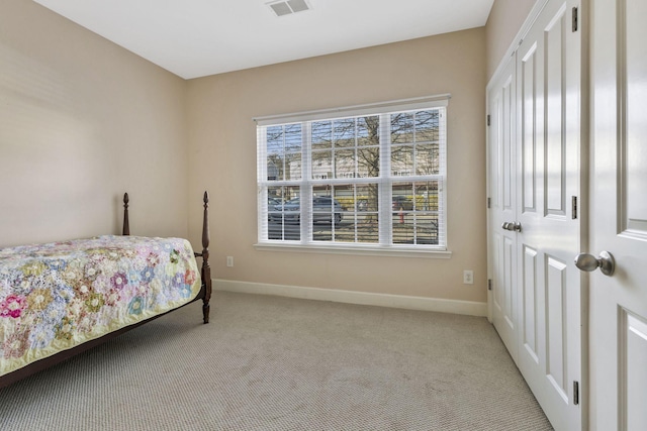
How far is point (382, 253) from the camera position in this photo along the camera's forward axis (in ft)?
10.3

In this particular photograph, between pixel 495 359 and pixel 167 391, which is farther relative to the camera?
pixel 495 359

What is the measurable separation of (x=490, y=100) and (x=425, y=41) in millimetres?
879

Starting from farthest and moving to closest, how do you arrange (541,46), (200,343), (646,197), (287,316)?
(287,316)
(200,343)
(541,46)
(646,197)

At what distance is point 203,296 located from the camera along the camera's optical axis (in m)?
2.74

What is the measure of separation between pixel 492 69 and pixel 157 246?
3.03 m

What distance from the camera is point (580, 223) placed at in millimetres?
1161

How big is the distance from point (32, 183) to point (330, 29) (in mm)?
2737

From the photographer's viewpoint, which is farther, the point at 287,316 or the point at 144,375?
the point at 287,316

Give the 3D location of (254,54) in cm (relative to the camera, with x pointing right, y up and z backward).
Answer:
(-72, 169, -326)

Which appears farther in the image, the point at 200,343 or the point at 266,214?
the point at 266,214

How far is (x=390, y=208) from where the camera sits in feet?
10.3

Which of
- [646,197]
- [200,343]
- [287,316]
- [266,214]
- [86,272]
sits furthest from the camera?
[266,214]

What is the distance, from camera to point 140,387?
71.1 inches

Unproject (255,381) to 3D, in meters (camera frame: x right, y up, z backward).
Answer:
(-0.41, -0.99, -1.86)

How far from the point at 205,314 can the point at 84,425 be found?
127 centimetres

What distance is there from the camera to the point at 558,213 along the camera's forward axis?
1.37 meters

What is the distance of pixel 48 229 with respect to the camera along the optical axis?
2502mm

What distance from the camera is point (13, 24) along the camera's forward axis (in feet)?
7.47

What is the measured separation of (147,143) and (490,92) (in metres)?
3.41

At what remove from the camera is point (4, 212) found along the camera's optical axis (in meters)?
2.24

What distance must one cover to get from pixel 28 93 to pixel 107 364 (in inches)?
82.9

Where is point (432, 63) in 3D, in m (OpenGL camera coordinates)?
(1.03, 1.44, -2.95)
